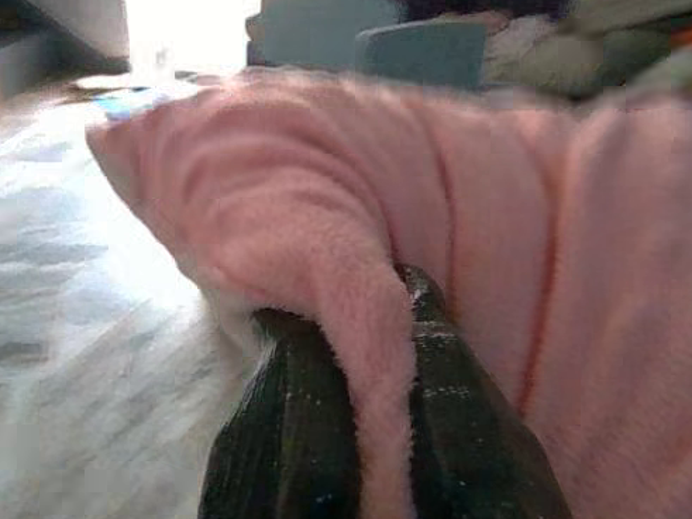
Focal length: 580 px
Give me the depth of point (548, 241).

Approximately 4.2 in.

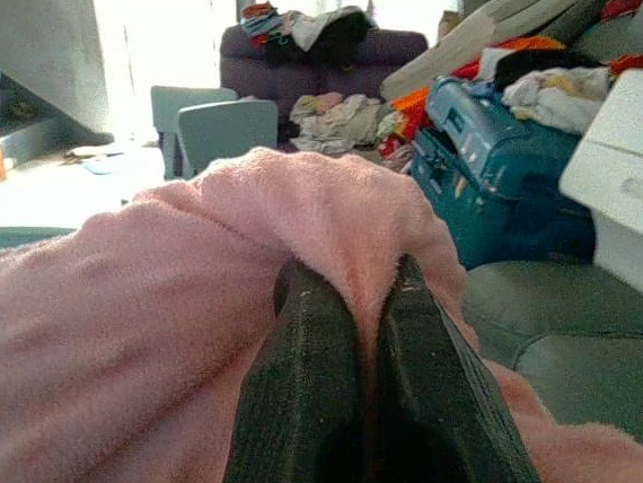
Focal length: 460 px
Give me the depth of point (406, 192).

Approximately 4.1 in.

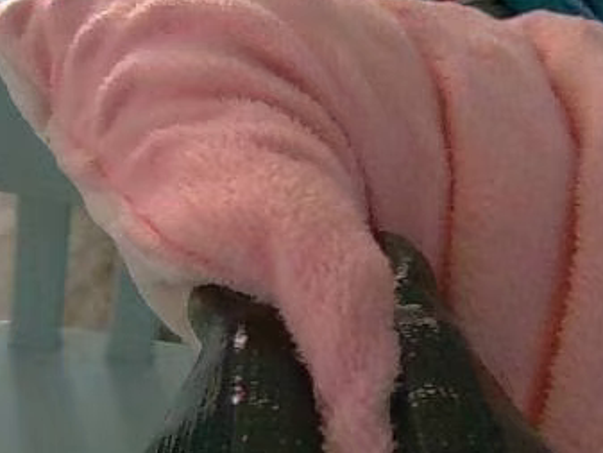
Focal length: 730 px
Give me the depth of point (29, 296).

Approximately 23.8 in.

